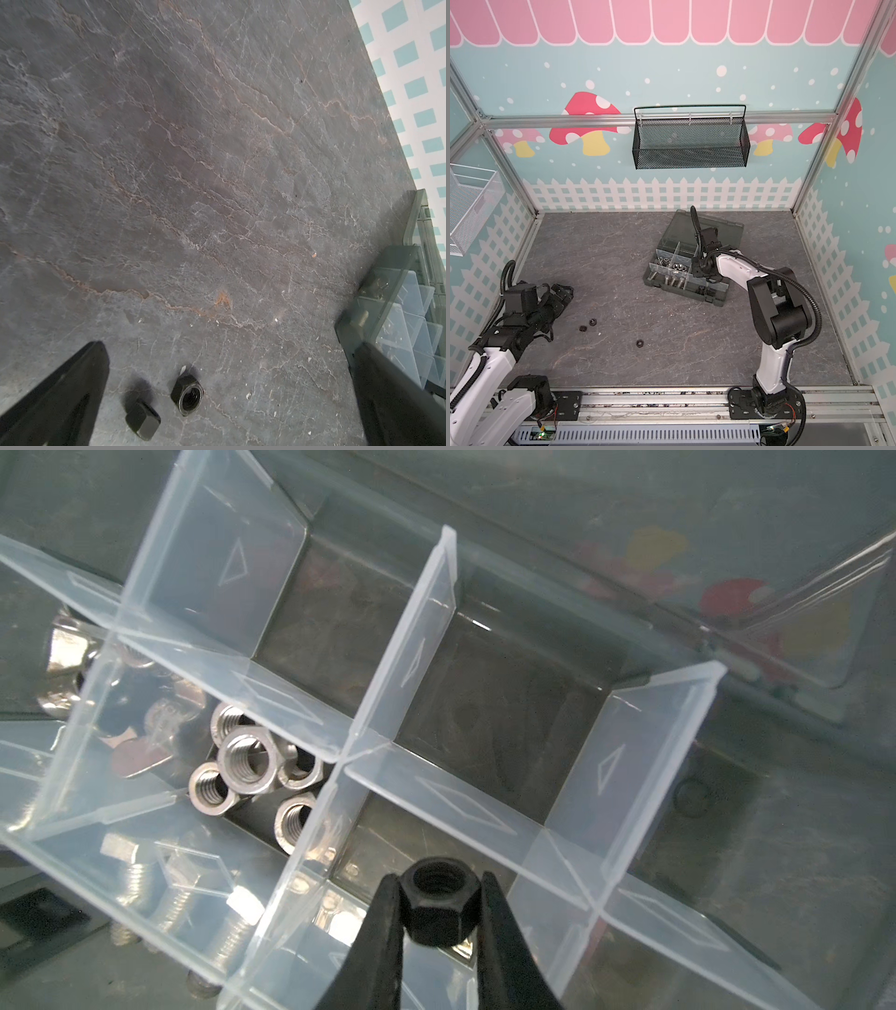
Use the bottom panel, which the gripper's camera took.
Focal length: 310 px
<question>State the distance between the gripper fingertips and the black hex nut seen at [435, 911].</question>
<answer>0.016 meters.</answer>
